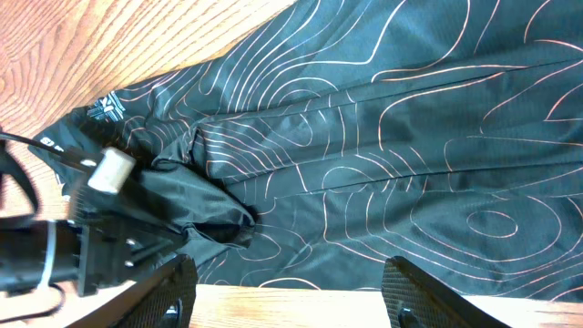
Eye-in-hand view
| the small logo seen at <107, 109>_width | 26 millimetres |
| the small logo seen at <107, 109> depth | 323 millimetres |
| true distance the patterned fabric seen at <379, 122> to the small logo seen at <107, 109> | 290 millimetres |
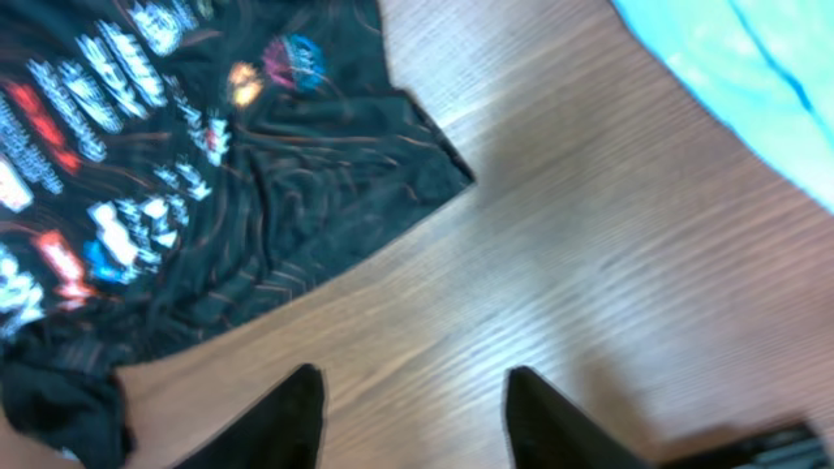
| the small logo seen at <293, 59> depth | 319 millimetres |
